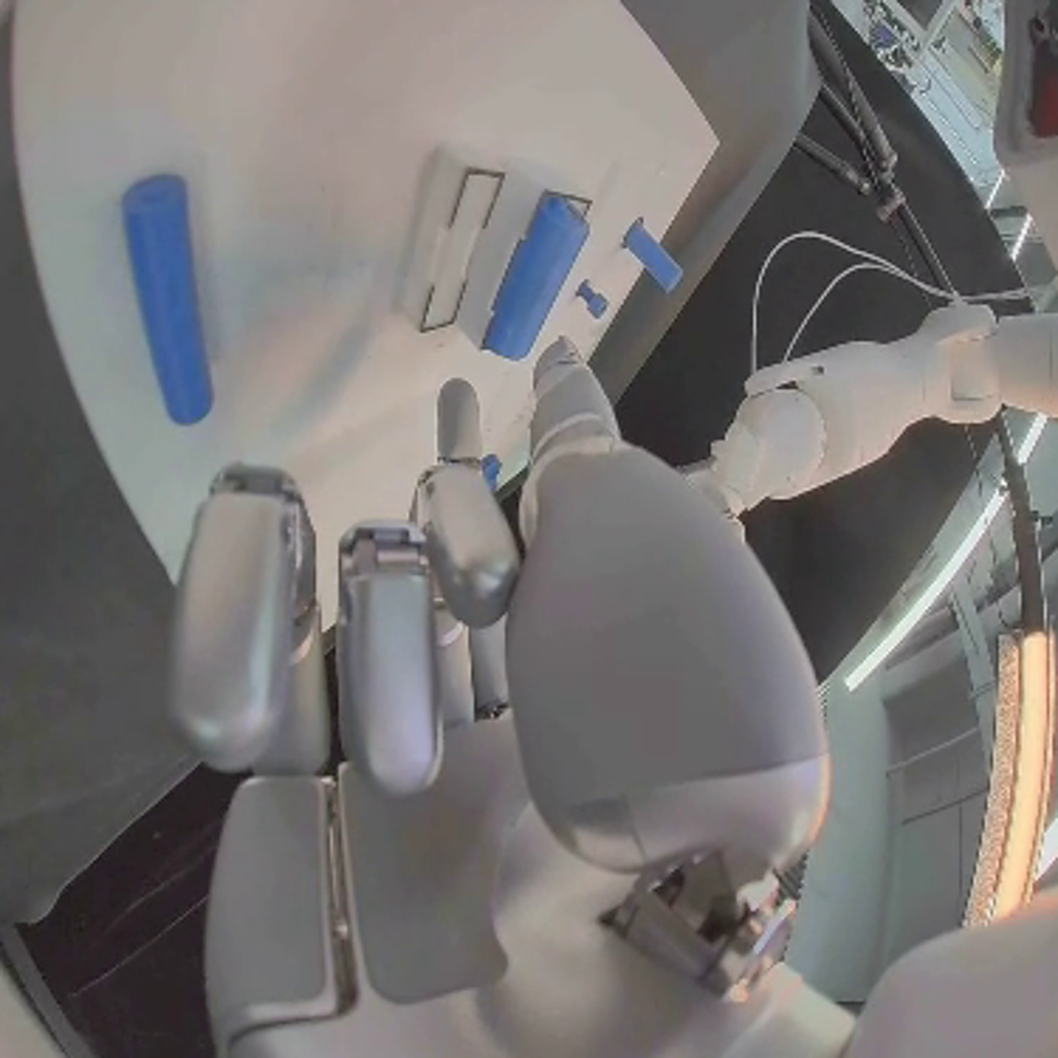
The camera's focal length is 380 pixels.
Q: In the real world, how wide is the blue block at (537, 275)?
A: 2.5 cm
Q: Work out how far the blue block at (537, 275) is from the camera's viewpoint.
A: 15.2 cm
